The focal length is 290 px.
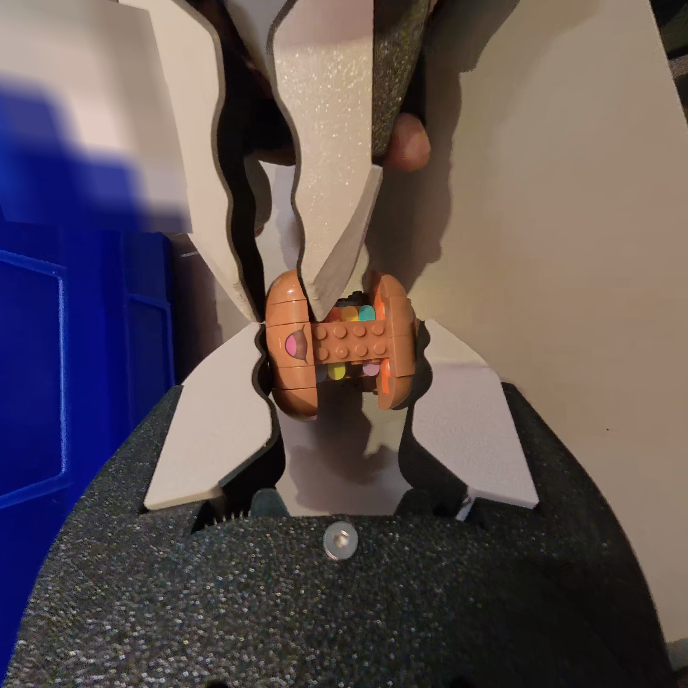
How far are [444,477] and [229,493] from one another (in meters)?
0.048

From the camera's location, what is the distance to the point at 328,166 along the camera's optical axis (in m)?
0.083

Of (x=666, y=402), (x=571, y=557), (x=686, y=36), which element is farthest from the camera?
(x=686, y=36)

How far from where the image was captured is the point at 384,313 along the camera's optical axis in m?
0.121

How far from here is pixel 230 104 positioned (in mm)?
84

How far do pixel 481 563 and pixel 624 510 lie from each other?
0.137 meters

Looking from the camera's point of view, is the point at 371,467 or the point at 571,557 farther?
the point at 371,467

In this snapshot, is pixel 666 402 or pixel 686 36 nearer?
pixel 666 402

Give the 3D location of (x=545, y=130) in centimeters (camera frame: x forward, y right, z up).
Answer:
(14.8, 10.3, 10.9)

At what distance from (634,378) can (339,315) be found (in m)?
0.137

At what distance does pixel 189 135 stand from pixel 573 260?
16.8 cm

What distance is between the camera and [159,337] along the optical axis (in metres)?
0.153

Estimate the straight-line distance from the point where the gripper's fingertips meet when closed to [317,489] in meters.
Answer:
0.093

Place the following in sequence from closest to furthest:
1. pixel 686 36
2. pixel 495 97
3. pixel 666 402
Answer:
pixel 666 402 → pixel 495 97 → pixel 686 36

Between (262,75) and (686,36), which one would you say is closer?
(262,75)

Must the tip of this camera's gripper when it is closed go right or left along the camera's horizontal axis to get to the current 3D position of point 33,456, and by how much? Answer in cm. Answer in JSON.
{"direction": "left", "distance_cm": 9.9}

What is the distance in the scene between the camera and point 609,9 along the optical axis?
5.70 inches

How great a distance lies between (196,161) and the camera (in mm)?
88

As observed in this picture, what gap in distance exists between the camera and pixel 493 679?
0.120ft

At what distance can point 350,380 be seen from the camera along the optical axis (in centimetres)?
15.7

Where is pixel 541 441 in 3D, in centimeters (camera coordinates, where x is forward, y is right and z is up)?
(7.1, 4.9, -2.4)

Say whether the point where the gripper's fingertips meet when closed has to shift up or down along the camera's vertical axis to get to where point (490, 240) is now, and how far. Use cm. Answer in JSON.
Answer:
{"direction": "up", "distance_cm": 4.4}

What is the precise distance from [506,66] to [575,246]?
105 millimetres

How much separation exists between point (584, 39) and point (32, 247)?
26.5cm

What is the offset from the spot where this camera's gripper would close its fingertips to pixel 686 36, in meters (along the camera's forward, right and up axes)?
(0.080, 0.267, 0.230)

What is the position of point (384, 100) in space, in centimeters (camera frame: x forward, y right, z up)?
(7.5, 1.1, 6.4)

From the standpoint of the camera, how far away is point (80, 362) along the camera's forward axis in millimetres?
111
